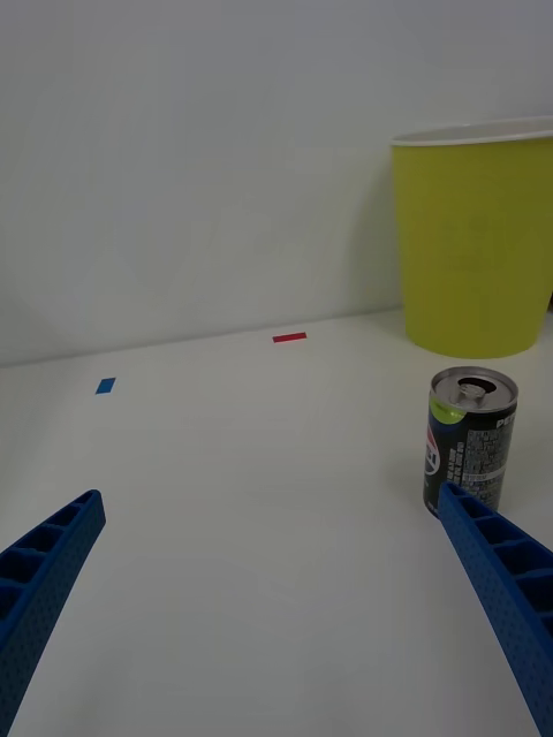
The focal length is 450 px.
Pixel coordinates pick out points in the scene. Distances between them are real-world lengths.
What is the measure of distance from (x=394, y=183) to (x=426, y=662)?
0.45 metres

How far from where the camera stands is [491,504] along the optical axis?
0.31 m

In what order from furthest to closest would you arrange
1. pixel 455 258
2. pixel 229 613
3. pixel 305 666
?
pixel 455 258
pixel 229 613
pixel 305 666

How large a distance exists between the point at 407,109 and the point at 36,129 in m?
0.44

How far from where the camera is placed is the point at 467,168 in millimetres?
413

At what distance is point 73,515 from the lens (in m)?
0.13

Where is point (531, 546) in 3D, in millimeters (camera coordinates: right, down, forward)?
(63, 43, 110)

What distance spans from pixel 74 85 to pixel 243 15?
0.20 meters

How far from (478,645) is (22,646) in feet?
0.79

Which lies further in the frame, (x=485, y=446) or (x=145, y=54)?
(x=145, y=54)

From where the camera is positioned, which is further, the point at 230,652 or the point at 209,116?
the point at 209,116

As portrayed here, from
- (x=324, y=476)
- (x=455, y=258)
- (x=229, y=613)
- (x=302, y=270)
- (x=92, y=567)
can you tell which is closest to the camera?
(x=229, y=613)

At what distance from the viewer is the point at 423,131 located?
0.55 metres

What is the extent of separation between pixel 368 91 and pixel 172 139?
238mm

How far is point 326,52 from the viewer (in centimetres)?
50.3

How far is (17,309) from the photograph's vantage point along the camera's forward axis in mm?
634

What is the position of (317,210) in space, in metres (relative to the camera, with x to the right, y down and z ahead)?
(0.056, -0.210, 0.591)

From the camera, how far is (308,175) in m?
0.57

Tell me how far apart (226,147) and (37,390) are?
39.4cm

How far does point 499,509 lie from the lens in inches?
12.95

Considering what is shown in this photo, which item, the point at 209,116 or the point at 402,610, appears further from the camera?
the point at 209,116

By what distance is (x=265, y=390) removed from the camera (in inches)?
20.42

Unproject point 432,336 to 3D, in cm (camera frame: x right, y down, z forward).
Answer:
(18.9, -4.1, 54.1)
